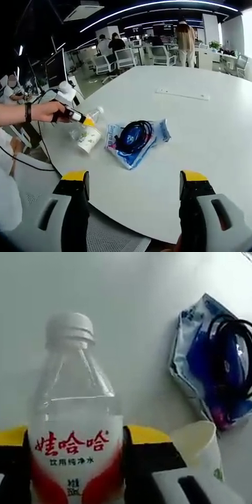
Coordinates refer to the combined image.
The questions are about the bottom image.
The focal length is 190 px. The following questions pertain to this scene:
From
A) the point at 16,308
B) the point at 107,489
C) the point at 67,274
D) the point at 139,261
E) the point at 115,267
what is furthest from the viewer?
the point at 139,261

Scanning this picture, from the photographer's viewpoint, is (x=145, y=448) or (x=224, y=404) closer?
(x=145, y=448)

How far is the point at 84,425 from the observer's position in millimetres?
81

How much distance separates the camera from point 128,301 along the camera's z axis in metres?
0.223

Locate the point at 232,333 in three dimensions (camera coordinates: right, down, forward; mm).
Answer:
(146, -49, 218)

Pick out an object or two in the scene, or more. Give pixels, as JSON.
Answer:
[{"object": "clear plastic water bottle", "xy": [74, 437]}]

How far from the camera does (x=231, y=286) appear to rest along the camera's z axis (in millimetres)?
425

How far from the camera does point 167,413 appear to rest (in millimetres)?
186

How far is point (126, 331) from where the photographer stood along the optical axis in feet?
0.663

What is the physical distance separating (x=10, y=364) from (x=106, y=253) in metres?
0.232

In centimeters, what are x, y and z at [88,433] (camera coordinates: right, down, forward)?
(-1.5, 2.5, 8.1)

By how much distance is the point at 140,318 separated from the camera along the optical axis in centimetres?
21.9

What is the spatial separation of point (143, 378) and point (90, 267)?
0.166 metres

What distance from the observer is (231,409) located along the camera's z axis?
0.208 m

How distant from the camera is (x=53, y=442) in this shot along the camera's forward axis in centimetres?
7.7

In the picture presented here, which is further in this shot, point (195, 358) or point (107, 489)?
point (195, 358)

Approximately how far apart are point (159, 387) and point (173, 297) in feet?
0.517

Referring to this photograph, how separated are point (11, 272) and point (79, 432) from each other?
8.29 inches
